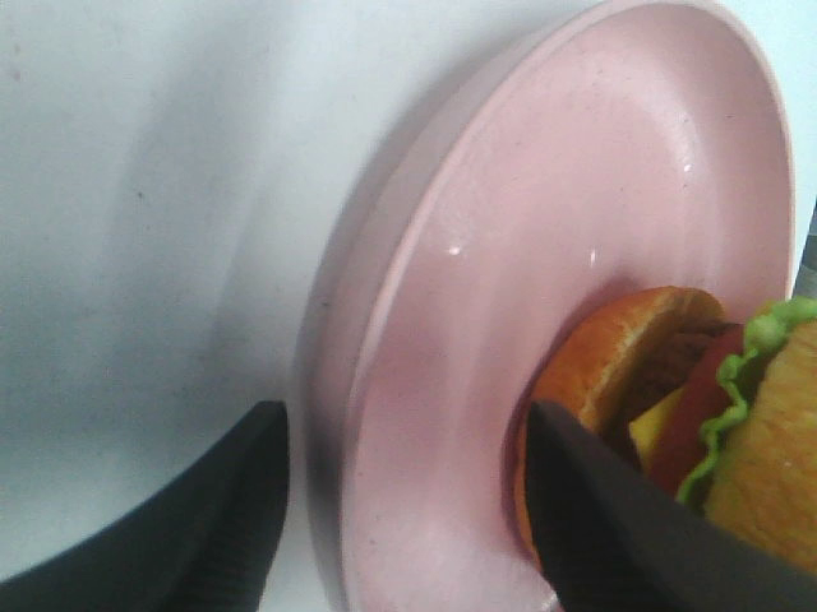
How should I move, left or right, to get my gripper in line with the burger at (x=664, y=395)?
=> right
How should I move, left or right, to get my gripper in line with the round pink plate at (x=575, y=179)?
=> right
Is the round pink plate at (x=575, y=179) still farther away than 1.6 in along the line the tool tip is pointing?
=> yes
